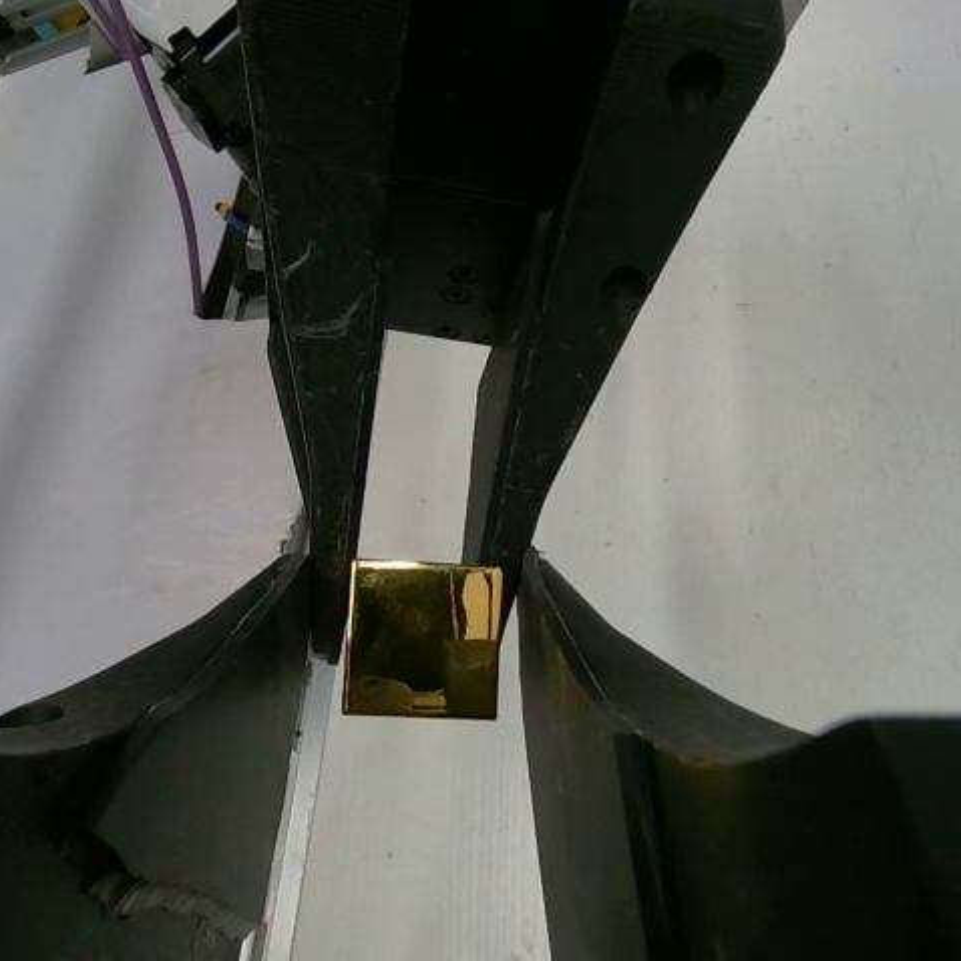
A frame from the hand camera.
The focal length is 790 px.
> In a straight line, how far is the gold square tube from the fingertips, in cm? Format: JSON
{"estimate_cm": 1.4}
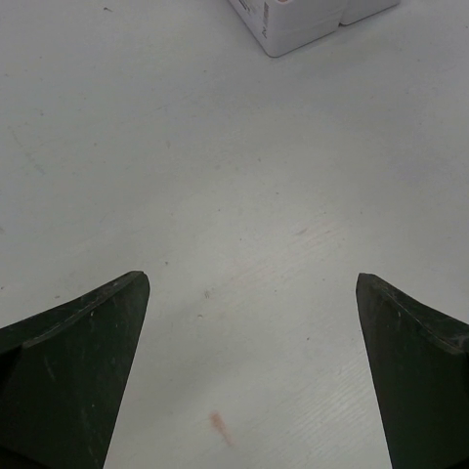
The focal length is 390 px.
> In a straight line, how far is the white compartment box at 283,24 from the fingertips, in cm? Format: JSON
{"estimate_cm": 31.1}
